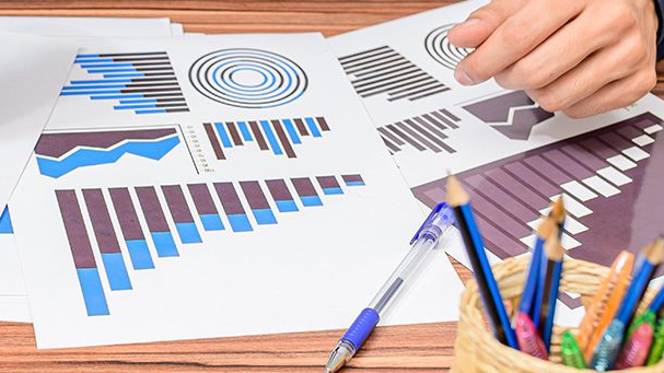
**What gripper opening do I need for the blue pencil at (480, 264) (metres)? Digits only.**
0.007

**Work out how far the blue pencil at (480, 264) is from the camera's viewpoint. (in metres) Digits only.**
0.614

